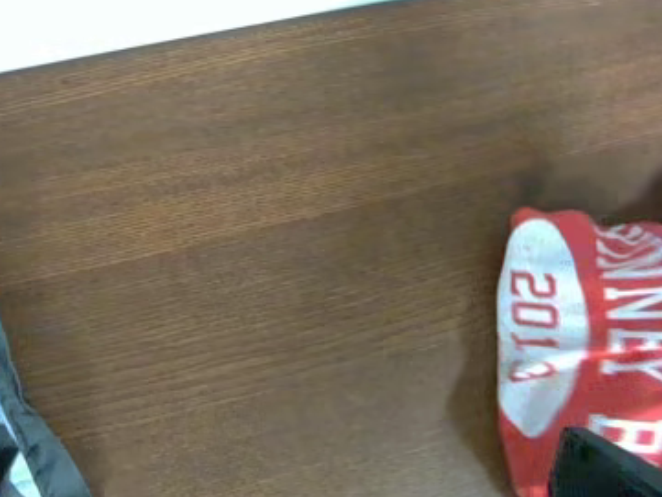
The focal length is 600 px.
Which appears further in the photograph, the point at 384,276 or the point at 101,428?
the point at 384,276

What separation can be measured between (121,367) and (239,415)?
0.264ft

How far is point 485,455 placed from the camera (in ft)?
1.314

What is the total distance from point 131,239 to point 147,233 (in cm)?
1.1

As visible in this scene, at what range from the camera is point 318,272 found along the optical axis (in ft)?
1.322

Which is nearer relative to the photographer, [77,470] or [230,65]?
[77,470]

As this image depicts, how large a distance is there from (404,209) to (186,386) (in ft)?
0.624

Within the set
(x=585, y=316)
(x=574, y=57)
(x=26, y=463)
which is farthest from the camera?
(x=574, y=57)

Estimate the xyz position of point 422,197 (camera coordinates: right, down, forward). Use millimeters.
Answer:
(63, -36, 429)

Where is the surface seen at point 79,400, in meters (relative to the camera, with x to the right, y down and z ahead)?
(-0.157, 0.095, 0.356)

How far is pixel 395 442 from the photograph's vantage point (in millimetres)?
391

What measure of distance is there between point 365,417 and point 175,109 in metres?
0.245

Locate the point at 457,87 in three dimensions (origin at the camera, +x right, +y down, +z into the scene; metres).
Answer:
(0.092, -0.119, 0.452)

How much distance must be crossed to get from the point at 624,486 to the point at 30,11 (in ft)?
1.242

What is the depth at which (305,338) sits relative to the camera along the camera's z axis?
0.392m

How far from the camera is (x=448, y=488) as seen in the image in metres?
0.392

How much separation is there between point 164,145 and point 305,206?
10.5cm

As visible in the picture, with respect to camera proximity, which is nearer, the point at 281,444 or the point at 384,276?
the point at 281,444

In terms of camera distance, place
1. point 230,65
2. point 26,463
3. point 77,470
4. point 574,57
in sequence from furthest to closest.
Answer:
point 574,57, point 230,65, point 77,470, point 26,463

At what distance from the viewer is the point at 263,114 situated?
41.8 cm

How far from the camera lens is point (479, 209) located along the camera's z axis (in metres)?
0.435

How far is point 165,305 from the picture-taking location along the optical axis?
379mm

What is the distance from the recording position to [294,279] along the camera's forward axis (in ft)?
1.309
